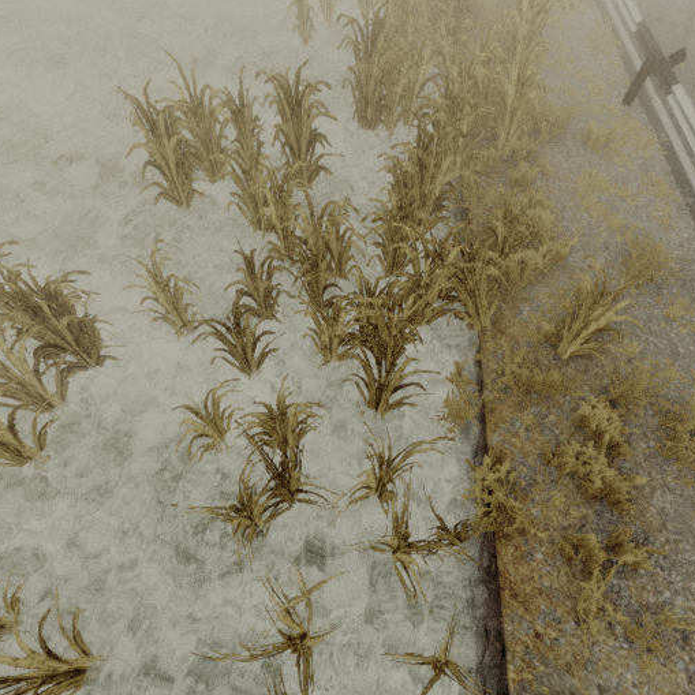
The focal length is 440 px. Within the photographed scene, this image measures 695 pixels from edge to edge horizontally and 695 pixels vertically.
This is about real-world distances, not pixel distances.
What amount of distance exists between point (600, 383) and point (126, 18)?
12.2m

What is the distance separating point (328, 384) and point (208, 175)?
387 centimetres

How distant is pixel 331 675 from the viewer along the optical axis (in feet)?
13.3

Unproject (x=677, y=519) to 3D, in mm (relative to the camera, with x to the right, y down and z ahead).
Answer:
(3482, 1810, 4382)

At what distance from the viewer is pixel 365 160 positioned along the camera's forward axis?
7.79m

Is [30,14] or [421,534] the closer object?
[421,534]

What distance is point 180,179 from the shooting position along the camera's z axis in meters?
6.50

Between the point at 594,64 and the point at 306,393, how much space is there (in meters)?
9.88

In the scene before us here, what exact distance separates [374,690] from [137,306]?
5.26 m

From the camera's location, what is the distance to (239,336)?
470 centimetres

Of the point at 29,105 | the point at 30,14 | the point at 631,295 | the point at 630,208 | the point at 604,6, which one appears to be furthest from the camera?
the point at 604,6

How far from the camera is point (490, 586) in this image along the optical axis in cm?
424

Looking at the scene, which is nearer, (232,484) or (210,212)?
(232,484)

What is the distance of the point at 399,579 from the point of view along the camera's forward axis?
446cm

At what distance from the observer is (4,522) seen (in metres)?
4.72

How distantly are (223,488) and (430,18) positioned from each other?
8.97 metres

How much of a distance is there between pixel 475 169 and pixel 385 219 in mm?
2515

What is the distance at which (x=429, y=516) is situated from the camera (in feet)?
15.6

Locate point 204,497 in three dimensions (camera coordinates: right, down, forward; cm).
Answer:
(-154, 163, 486)

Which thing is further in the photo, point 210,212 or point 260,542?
point 210,212

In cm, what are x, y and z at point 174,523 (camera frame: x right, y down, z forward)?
(-181, 185, 473)

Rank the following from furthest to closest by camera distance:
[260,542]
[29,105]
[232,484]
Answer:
[29,105]
[232,484]
[260,542]

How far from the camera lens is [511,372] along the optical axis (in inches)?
194
